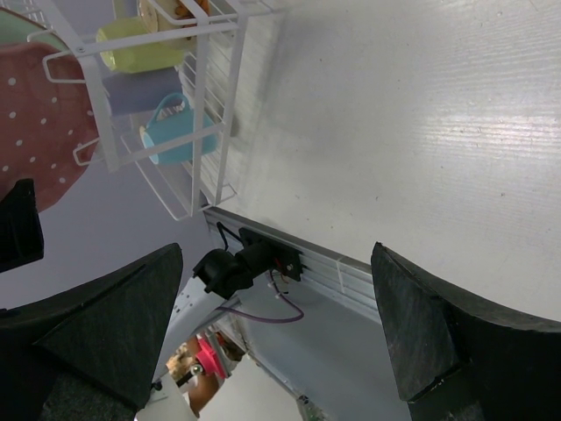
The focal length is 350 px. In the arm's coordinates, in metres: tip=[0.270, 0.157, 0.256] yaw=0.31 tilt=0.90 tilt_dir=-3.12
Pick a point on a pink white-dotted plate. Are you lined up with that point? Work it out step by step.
Pink white-dotted plate: pixel (47, 120)
Spot straight below the gripper: (520, 113)
Gap right in the image ≈ -0.337 m
Gap up in the image ≈ -0.037 m
Image right, in the arm's axes = (cos(yaw), sin(yaw)) = (cos(0.31), sin(0.31)) = (0.952, 0.305)
Image up, in the arm's axes = (-sin(yaw), cos(yaw)) = (-0.305, 0.952)
Move = gap right * image right + gap up * image up = -0.337 * (0.952, 0.305) + (-0.037) * (-0.305, 0.952) = (-0.310, -0.138) m
Goal = tip + move = (0.270, 0.157) + (-0.310, -0.138) = (-0.040, 0.019) m
Length of the move = sqrt((-0.310)^2 + (-0.138)^2) = 0.339 m
Lined up (within 0.02 m)? 0.339 >= 0.02, so no
